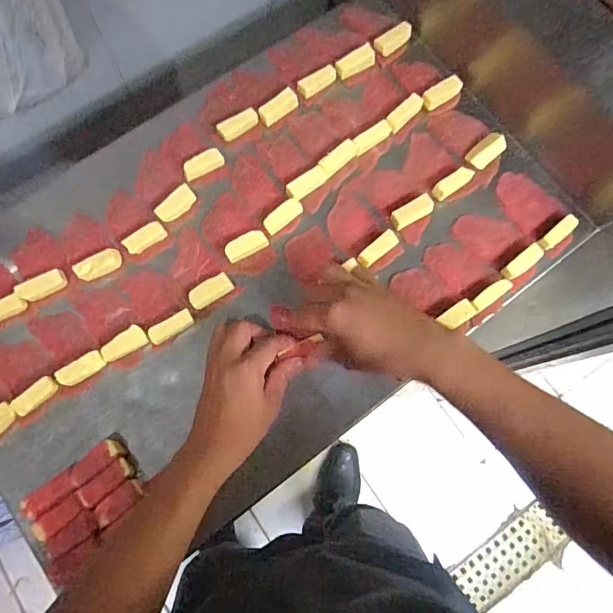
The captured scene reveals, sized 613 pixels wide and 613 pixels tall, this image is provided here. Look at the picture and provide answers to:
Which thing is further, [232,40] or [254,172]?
[232,40]

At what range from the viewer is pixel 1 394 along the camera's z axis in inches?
19.07

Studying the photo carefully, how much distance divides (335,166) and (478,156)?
0.172 m

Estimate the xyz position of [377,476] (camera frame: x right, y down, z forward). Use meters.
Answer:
(0.202, 0.485, 1.328)

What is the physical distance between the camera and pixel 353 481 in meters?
1.301

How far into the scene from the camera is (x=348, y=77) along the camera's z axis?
58.0 centimetres

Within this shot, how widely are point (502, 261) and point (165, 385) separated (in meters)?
0.392

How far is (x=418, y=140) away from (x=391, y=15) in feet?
0.591

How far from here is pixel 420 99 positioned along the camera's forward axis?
1.826 ft

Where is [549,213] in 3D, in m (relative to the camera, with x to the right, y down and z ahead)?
(0.277, -0.106, 0.529)

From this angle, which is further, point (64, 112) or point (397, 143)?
point (64, 112)

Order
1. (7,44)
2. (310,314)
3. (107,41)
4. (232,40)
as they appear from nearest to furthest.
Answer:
(310,314), (7,44), (107,41), (232,40)

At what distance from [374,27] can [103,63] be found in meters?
0.465

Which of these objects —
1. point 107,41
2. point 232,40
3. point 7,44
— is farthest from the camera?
point 232,40

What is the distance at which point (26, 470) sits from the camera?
0.457m

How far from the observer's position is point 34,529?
42.8 cm

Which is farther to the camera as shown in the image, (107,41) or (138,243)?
(107,41)

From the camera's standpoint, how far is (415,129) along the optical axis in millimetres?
567

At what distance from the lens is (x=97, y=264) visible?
50.2 centimetres

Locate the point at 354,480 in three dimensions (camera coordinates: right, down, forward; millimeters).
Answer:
(135, 487, 1303)

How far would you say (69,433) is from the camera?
0.467 meters

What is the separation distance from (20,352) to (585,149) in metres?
0.644

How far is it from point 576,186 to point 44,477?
0.646 m
